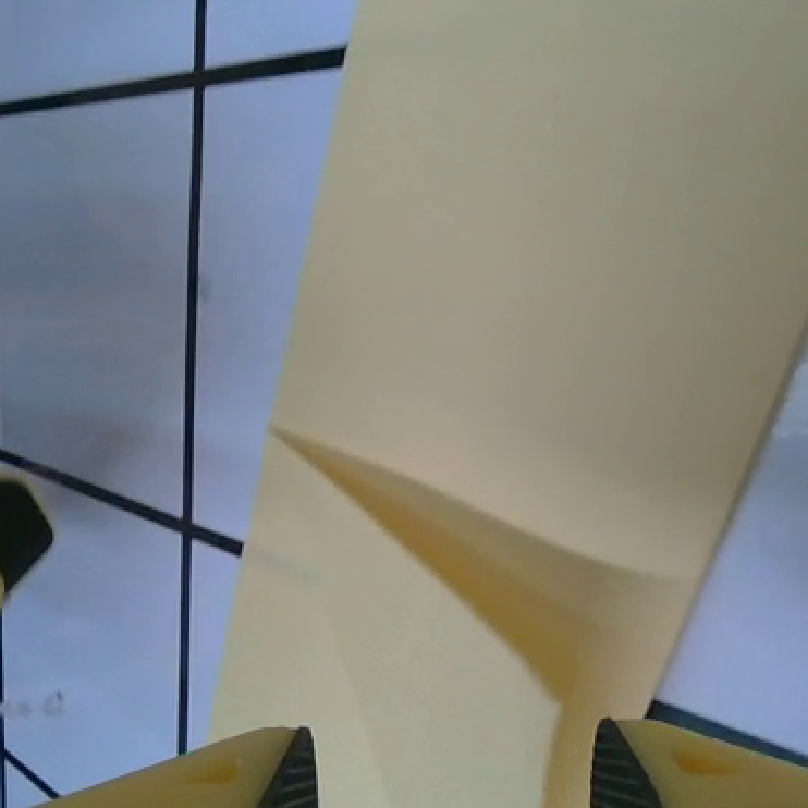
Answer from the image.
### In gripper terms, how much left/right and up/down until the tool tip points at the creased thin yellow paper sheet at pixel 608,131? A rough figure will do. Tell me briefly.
Translate 2 centimeters to the right and 6 centimeters up.

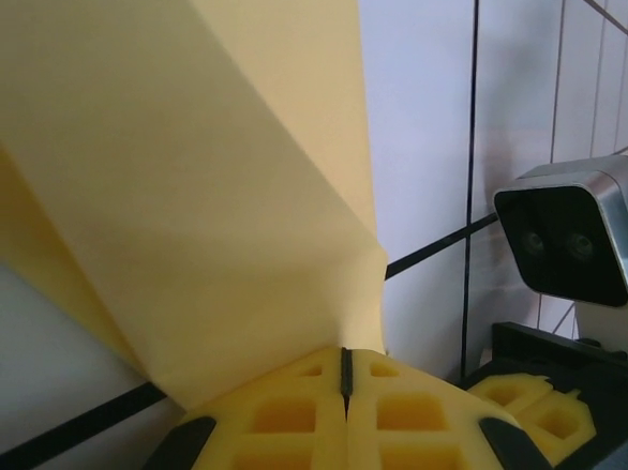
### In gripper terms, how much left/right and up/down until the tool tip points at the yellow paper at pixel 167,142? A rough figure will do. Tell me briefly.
Translate 3 centimeters to the left and 5 centimeters up.

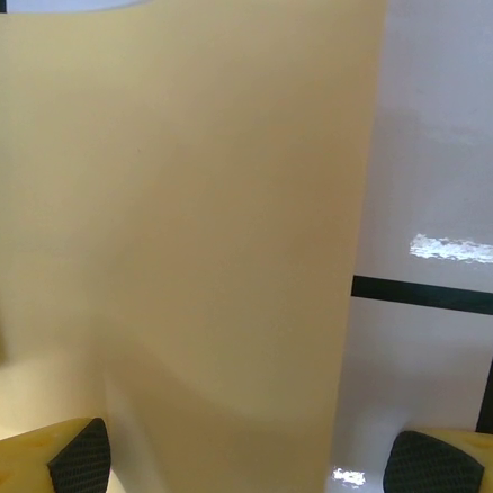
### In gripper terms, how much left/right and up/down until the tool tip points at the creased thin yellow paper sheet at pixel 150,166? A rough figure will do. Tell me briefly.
Translate 2 centimeters to the left and 6 centimeters up.

